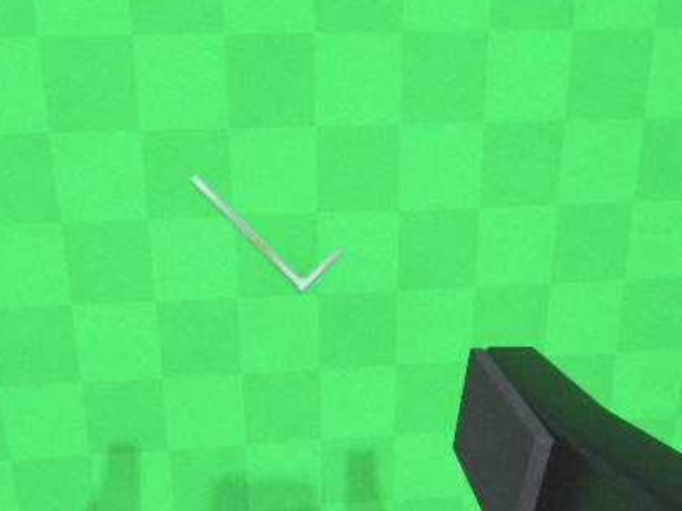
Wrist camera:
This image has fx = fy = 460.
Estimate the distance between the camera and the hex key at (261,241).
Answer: 7.3 in
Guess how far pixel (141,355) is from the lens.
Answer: 7.4 in
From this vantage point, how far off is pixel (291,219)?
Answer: 7.5 in
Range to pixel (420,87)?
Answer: 7.6 in
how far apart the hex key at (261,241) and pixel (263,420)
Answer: 3.2 in
